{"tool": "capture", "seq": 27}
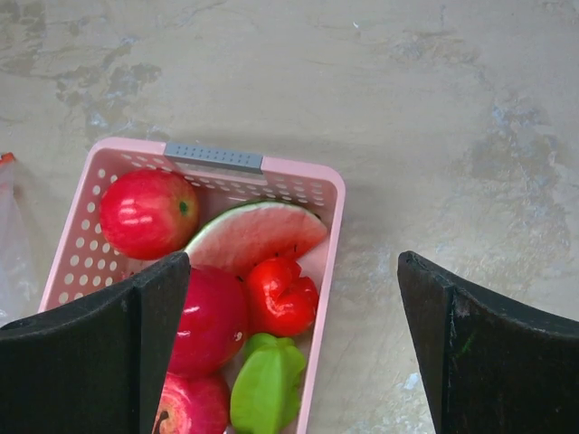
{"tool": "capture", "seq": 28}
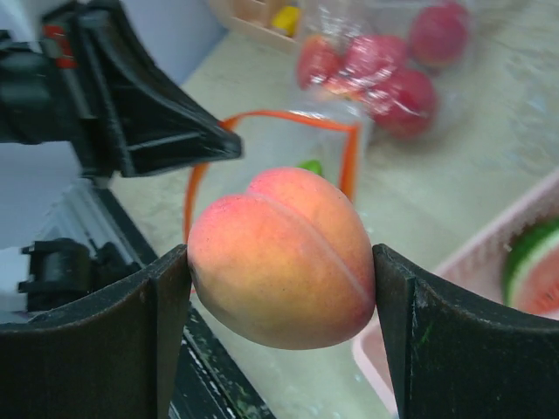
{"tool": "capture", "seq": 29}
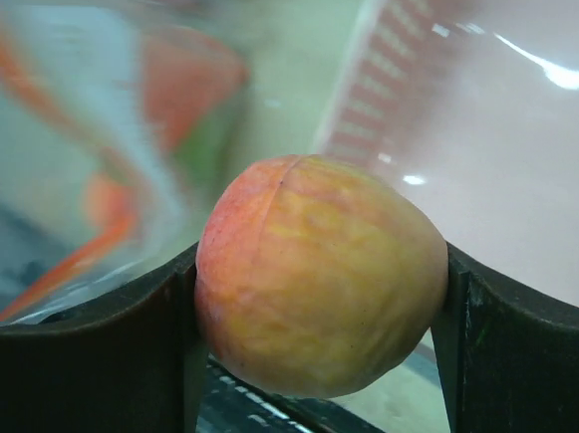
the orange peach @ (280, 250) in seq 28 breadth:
0.07 meters
